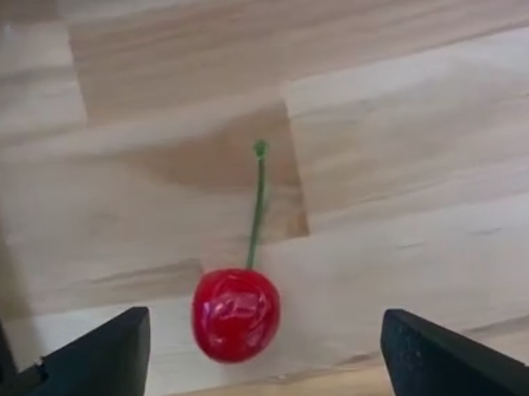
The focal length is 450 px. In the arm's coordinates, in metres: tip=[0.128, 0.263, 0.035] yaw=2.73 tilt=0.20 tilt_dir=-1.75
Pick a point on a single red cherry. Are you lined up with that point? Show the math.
Single red cherry: at (237, 314)
Going straight down, the gripper lands at: (266, 313)
Error right in the picture ≈ -0.008 m
Error up in the picture ≈ 0.000 m
Picture right, in the arm's axes = (cos(yaw), sin(yaw)) = (cos(2.73), sin(2.73)) = (-0.916, 0.400)
Picture up, in the arm's axes = (-sin(yaw), cos(yaw)) = (-0.400, -0.916)
Move = error right × picture right + error up × picture up = -0.008 × (-0.916, 0.400) + 0.000 × (-0.400, -0.916) = (0.007, -0.003) m
New position = tip + move = (0.128, 0.263) + (0.007, -0.003) = (0.135, 0.260) m
Distance to move = √(0.007² + (-0.003)²) = 0.008 m
Lined up (within 0.02 m)? 0.008 < 0.02, so yes
